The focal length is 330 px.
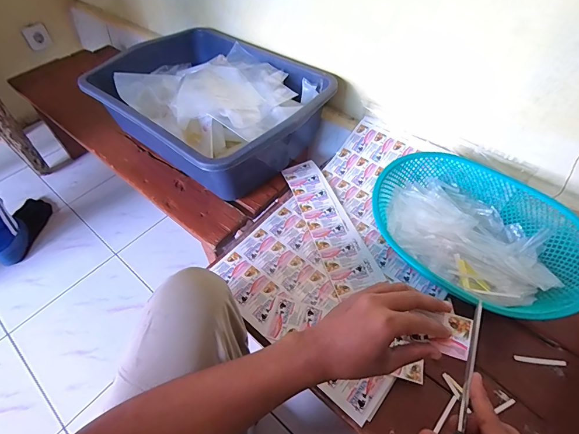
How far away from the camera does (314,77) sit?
28.70 inches

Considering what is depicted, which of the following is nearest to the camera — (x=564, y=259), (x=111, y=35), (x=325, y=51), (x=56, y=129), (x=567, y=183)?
(x=564, y=259)

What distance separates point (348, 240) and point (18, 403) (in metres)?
0.812

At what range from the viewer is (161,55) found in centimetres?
83.9

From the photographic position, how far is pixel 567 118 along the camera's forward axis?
500mm

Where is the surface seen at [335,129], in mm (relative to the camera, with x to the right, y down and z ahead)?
(109, -208, 782)

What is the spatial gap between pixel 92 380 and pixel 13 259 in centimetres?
47.4

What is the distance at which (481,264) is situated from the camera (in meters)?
0.516

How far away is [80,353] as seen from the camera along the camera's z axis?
0.778 meters

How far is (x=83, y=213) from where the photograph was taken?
106.5 cm

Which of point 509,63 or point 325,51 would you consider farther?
point 325,51

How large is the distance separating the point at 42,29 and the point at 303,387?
64.47 inches

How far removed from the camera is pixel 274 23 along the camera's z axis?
745 mm

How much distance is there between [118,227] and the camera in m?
1.013

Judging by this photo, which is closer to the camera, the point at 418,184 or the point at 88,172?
the point at 418,184

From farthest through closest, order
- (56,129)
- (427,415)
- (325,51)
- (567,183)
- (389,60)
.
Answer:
1. (56,129)
2. (325,51)
3. (389,60)
4. (567,183)
5. (427,415)

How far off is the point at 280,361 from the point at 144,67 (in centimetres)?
79.8

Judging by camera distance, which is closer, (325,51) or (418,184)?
(418,184)

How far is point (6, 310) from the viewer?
0.854 meters

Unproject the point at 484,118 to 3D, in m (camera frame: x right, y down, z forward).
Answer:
(0.336, -0.171, 0.570)

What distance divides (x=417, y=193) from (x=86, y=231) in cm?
96.6

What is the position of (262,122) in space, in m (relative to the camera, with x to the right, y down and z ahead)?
(-0.055, -0.196, 0.675)

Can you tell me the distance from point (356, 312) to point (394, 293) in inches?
1.82
